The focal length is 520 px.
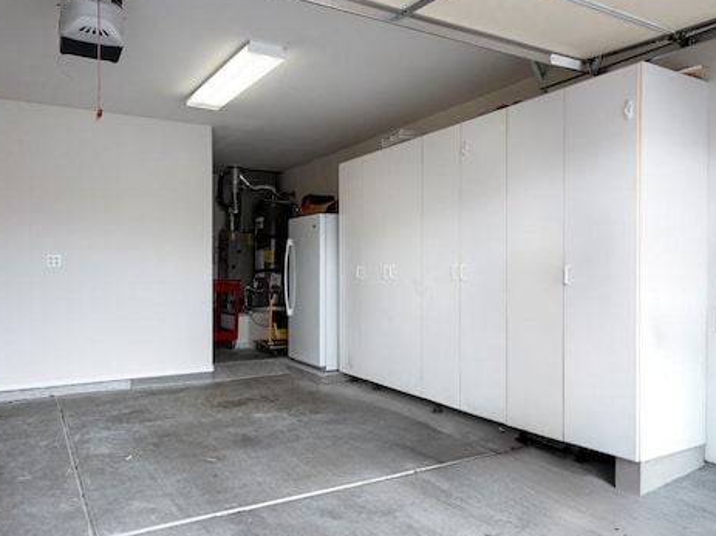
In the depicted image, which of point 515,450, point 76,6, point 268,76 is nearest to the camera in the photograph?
point 76,6

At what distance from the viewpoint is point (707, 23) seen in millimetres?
2988

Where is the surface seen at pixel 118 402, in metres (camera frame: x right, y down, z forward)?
(-2.26, 1.27, 4.73)

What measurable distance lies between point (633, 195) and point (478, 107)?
238 cm

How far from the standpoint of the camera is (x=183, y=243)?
571 centimetres

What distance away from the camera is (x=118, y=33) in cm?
264

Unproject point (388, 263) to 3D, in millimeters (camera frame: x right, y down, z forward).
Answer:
(289, -40, 5008)

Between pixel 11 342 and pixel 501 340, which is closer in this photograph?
pixel 501 340

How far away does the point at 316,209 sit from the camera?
261 inches

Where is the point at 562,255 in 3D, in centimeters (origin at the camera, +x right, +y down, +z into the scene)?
(128, -7, 335)

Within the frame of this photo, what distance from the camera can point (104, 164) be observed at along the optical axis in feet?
17.4

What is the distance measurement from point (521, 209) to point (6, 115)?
15.6 ft

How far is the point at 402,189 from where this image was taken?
480 cm

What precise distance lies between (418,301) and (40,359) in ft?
12.2

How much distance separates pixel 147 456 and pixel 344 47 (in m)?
3.17

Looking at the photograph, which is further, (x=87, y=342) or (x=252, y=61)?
(x=87, y=342)

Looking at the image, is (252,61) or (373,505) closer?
(373,505)

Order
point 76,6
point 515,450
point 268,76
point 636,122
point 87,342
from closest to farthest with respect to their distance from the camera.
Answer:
point 76,6 → point 636,122 → point 515,450 → point 268,76 → point 87,342

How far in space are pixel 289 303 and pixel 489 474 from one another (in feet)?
12.7

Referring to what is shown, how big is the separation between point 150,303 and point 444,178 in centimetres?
338

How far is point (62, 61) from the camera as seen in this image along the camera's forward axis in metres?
3.96

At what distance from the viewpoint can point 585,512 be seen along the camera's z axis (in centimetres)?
270

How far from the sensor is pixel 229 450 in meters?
3.51
